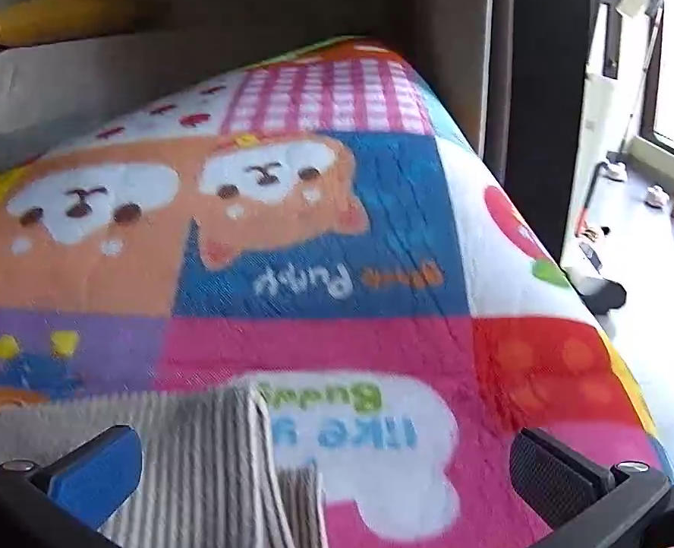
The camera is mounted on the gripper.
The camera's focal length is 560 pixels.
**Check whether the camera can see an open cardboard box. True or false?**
False.

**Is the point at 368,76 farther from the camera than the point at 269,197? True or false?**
True.

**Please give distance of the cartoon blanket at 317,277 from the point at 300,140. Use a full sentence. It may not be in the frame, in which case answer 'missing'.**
In the real scene, the cartoon blanket at 317,277 and the point at 300,140 are separated by 14.1cm, point to point.

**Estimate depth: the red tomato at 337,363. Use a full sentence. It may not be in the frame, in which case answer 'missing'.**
missing

